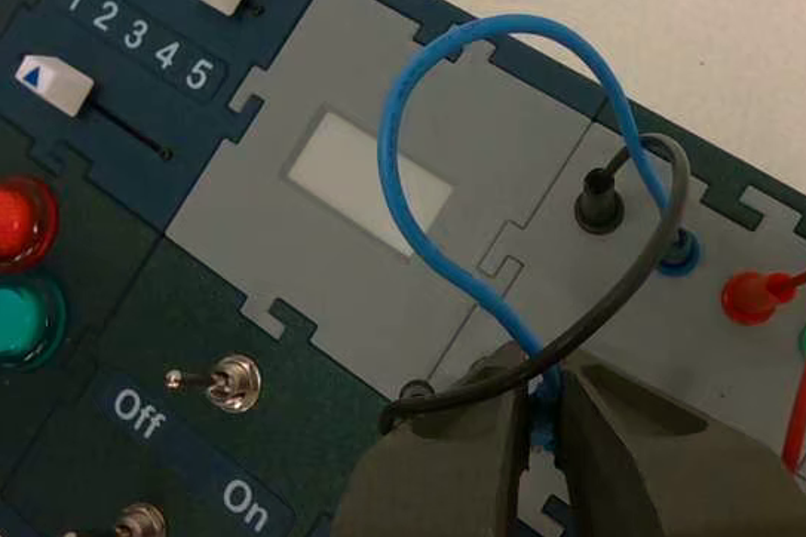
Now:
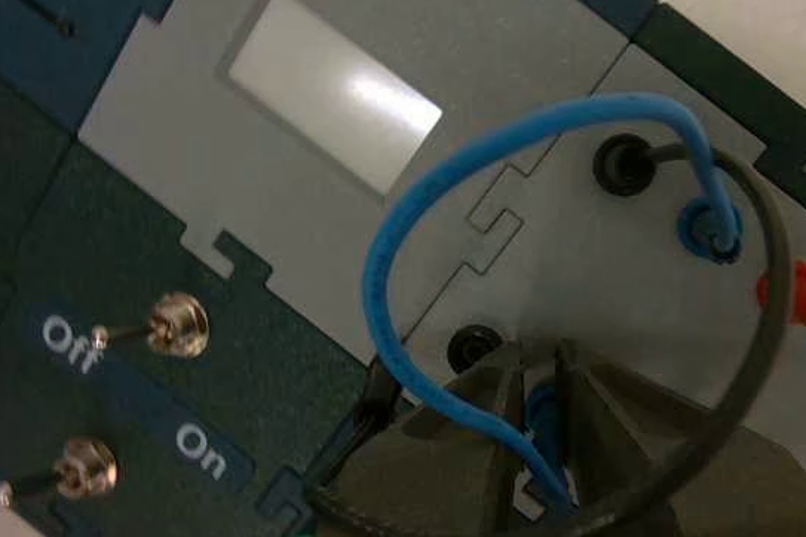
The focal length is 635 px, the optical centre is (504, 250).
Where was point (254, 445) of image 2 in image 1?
[295, 494]
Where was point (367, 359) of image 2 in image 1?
[397, 398]
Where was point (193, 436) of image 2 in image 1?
[239, 491]
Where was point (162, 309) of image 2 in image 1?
[223, 366]
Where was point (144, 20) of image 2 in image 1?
[226, 142]
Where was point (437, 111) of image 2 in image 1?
[449, 188]
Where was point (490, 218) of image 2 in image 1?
[496, 265]
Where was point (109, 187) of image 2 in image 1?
[186, 272]
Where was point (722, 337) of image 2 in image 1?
[698, 345]
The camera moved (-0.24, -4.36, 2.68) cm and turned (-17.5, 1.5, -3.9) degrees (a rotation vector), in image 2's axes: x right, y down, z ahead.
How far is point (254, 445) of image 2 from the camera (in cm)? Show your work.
Match in image 1: (295, 494)
Lens distortion: small
Corrected for the turn = (295, 494) rotated by (17.5, -1.5, 3.9) degrees = (281, 276)
Disparity in y = 276 - 445 = -169 px
Pixels from centre = 276 - 250 = 26 px
Depth = (focal length * move down - pixels from centre * move ahead) / disparity = (635 * (-4.36) - 26 * 2.68) / (-169) = (-2768.6 - 69.68) / (-169) = -2838.28 / (-169) = 16.8 cm
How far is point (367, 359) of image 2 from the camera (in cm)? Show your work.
Match in image 1: (397, 398)
Lens distortion: small
Corrected for the turn = (397, 398) rotated by (17.5, -1.5, 3.9) degrees = (379, 194)
Disparity in y = 194 - 359 = -165 px
Pixels from centre = 194 - 250 = -56 px
Depth = (focal length * move down - pixels from centre * move ahead) / disparity = (635 * (-4.36) - (-56) * 2.68) / (-165) = (-2768.6 - (-150.08)) / (-165) = -2618.52 / (-165) = 15.9 cm
